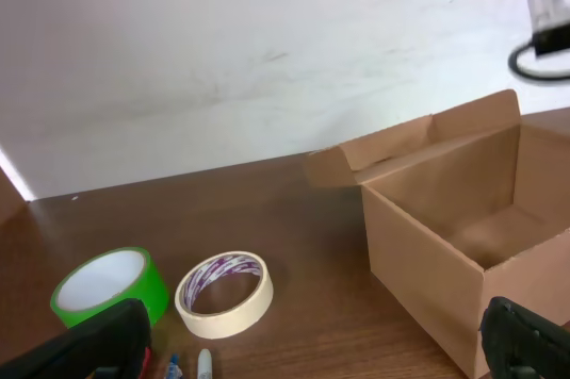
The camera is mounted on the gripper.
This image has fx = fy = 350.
If we drive the gripper forward 40 centimeters, do the fingertips go past the point where they'd be even with the container seen at 488,245? (Y/N) Answer: Y
Would the green roll remain out of reach after the fingertips travel 59 centimeters straight toward it? (Y/N) Answer: N
Compared to the container seen at 488,245, does the green roll lie to the left or the right in this wrist-camera image? Answer: Left
